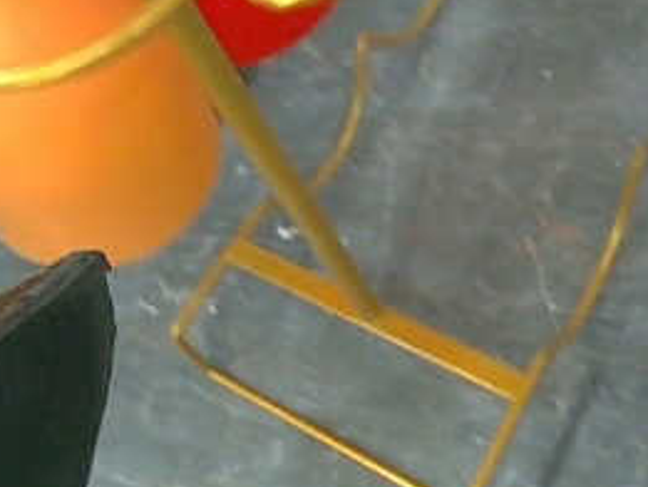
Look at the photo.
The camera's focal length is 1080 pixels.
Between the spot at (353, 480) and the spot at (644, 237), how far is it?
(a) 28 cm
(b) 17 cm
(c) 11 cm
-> b
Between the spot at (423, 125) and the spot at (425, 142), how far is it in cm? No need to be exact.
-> 1 cm.
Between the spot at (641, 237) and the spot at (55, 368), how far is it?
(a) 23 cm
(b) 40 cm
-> b
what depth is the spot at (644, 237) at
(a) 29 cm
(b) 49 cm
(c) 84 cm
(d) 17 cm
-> b
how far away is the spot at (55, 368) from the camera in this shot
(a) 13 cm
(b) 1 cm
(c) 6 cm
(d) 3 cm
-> a
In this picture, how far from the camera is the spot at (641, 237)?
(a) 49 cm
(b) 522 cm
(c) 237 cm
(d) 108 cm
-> a
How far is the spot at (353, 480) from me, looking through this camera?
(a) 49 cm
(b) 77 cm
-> a
